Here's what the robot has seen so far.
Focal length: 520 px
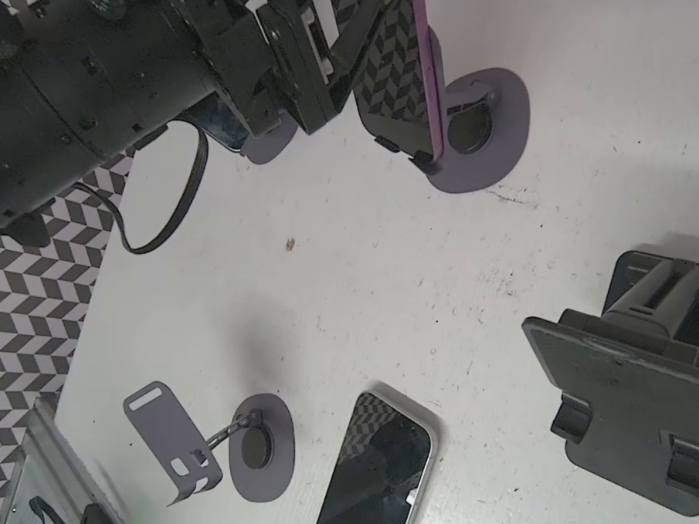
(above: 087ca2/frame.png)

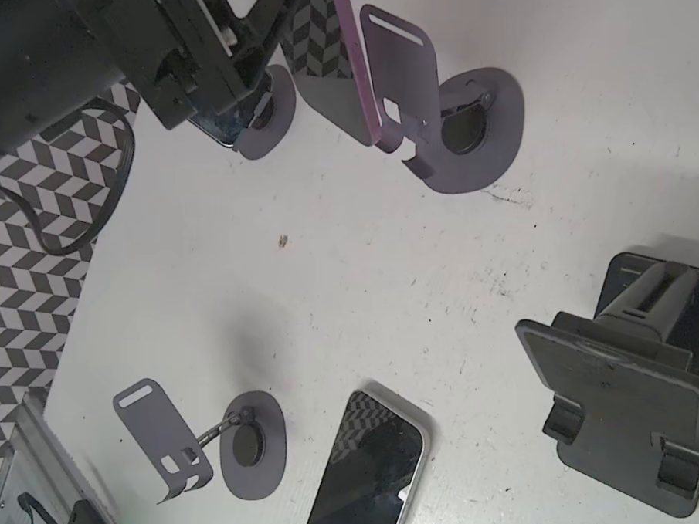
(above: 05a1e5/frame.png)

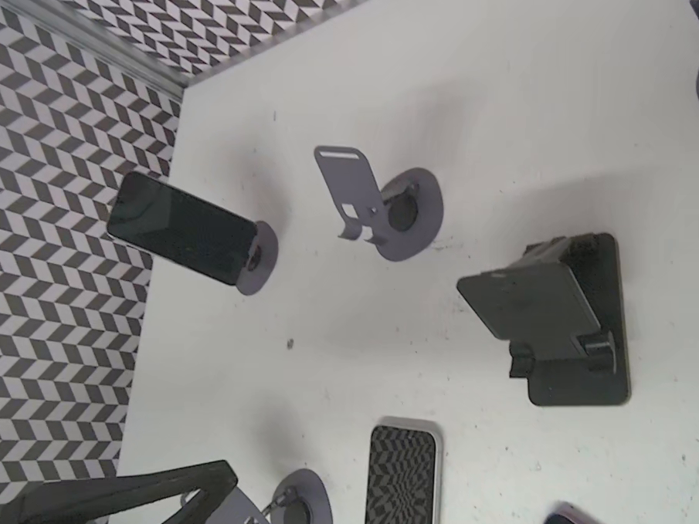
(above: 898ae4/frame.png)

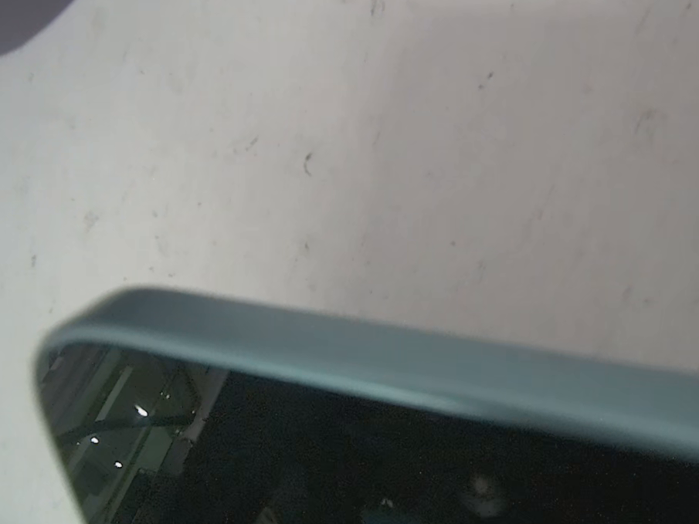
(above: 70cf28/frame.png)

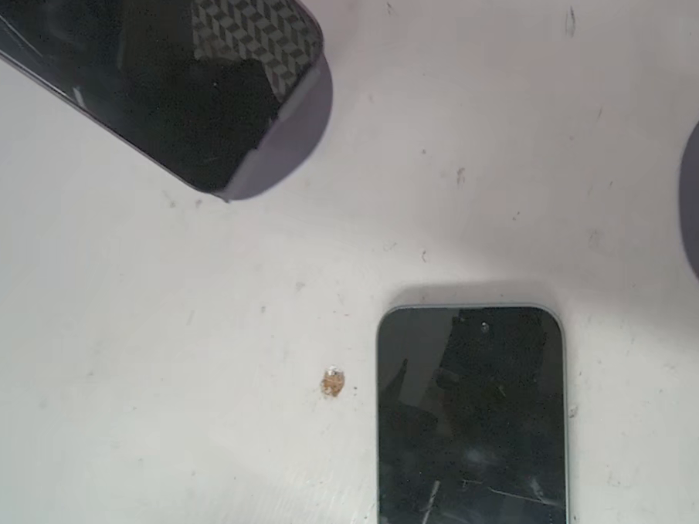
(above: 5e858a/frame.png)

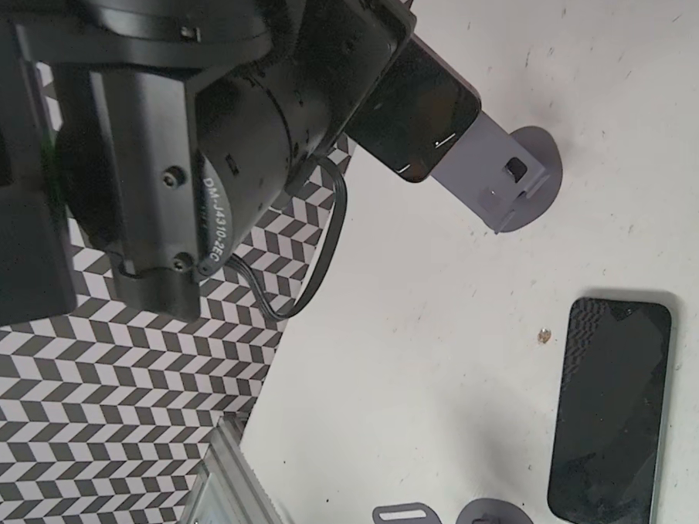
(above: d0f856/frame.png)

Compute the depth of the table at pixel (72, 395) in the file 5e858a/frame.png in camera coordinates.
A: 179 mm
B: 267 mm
B
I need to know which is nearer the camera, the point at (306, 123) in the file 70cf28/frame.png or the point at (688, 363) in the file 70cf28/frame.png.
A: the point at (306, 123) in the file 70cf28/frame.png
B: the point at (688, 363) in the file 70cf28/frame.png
B
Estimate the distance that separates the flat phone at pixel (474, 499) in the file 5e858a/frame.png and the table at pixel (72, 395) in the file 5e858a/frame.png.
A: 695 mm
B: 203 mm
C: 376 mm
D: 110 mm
B
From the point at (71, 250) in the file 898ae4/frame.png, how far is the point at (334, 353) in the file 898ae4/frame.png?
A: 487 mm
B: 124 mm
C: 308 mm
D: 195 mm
A
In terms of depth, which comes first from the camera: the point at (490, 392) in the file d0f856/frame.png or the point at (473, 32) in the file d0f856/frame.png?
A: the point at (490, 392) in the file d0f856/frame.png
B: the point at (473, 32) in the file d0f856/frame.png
A
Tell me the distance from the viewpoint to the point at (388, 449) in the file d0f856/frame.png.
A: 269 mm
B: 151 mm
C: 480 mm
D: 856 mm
C
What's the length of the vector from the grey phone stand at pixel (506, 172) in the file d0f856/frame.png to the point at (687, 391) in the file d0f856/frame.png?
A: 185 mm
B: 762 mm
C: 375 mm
A
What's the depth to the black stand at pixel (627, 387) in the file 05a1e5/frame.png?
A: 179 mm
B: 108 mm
A
